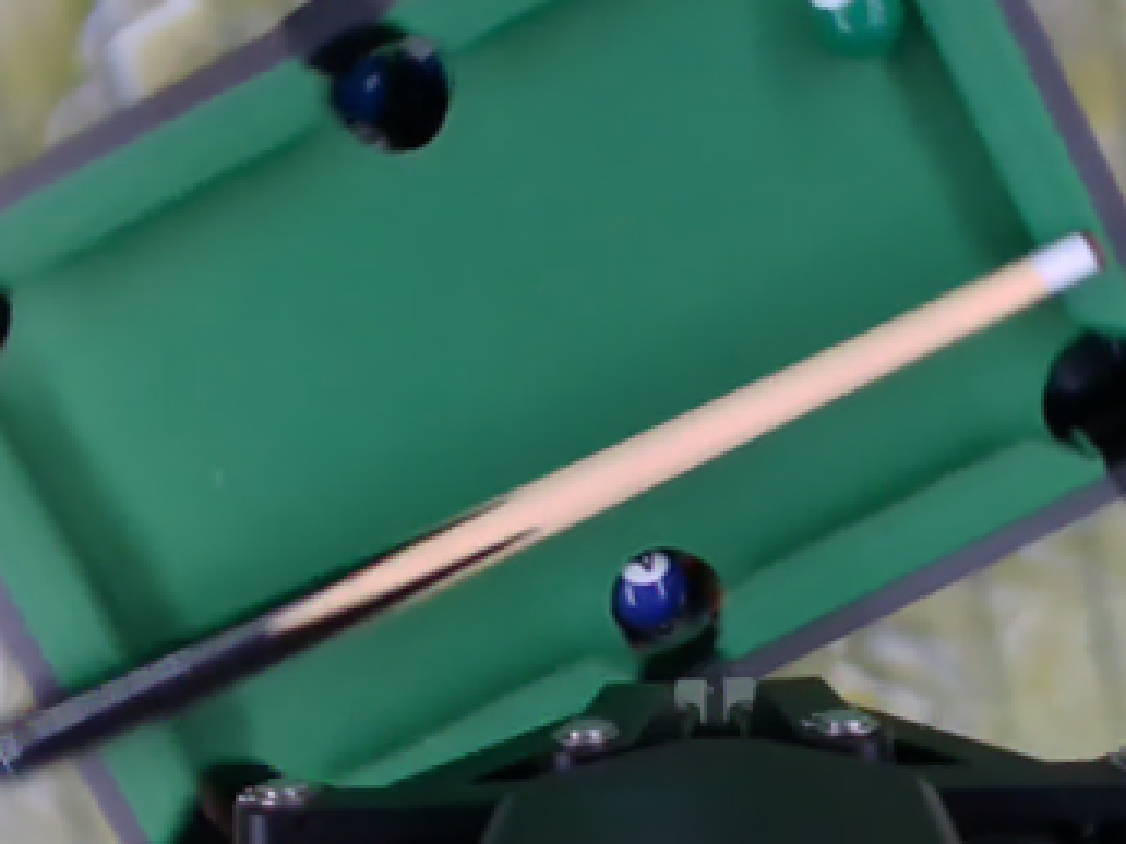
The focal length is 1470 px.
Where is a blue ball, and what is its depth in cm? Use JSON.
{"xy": [653, 590], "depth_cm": 45.7}
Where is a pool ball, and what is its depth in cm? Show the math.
Position in the image: (855, 1)
Edge pixels: (813, 9), (901, 9)
Span in the image = 901 - 813 = 88 px
Physical span: about 2.5 cm
Distance from the camera = focal length * physical span / span in the image = 1470 * 2.5 / 88 = 41.8 cm
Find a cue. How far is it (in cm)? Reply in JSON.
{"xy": [600, 482], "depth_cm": 42.0}
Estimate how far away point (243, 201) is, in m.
0.434
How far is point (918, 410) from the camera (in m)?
0.446
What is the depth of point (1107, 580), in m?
0.512
